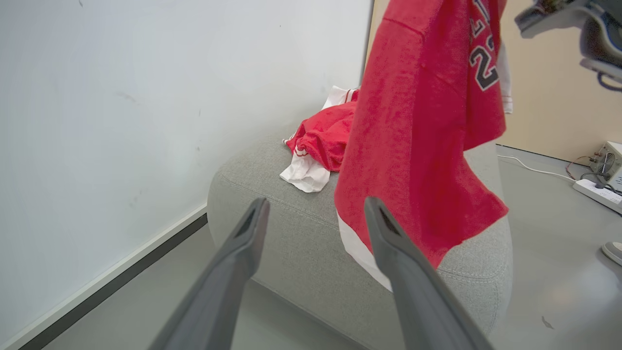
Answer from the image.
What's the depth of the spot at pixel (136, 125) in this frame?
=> 51.2 centimeters
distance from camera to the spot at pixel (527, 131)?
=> 127.2 centimeters
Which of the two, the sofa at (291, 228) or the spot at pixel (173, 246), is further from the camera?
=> The spot at pixel (173, 246)
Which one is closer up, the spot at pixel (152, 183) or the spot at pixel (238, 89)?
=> The spot at pixel (152, 183)
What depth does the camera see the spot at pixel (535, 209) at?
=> 91.9 centimeters
